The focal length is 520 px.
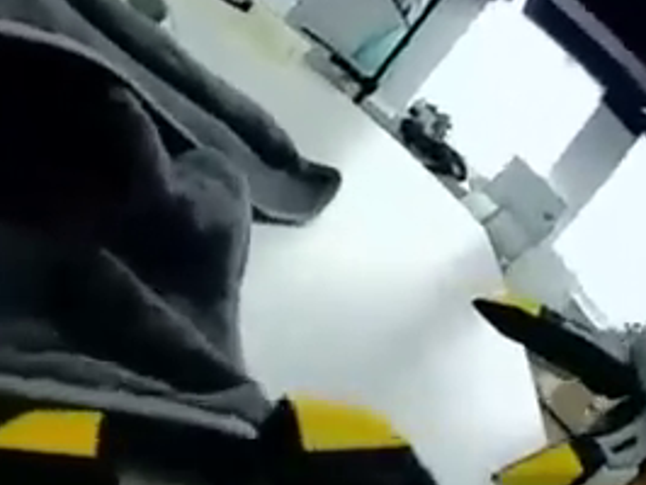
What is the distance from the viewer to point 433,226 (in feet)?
3.01

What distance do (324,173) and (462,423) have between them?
0.23m

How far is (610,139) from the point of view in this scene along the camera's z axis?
18.215 ft

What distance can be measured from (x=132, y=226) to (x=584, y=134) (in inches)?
256.76

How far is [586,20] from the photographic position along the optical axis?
491.8cm

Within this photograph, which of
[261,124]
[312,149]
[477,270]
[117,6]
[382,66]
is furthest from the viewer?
[382,66]

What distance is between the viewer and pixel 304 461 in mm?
87

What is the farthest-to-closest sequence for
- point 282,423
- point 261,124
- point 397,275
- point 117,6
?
point 397,275
point 261,124
point 117,6
point 282,423

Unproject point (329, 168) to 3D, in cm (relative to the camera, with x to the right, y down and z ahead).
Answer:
(0.6, -6.4, 44.1)

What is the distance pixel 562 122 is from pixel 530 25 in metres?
1.23

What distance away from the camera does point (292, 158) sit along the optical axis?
386 millimetres

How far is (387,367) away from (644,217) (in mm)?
6582

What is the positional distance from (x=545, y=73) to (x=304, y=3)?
301.0cm

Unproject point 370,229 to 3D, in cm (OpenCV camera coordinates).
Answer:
(5.1, -1.4, 54.8)

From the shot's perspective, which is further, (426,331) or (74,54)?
(426,331)

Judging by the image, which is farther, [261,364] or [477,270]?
[477,270]

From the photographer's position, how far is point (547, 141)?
5614mm

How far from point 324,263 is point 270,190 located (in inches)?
2.62

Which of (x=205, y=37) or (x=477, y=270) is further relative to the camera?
(x=477, y=270)

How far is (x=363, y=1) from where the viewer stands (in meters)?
5.12

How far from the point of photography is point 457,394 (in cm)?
36.7

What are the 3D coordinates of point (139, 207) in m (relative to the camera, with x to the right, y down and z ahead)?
(-0.057, -0.010, 0.152)

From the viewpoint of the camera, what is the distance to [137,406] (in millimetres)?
118
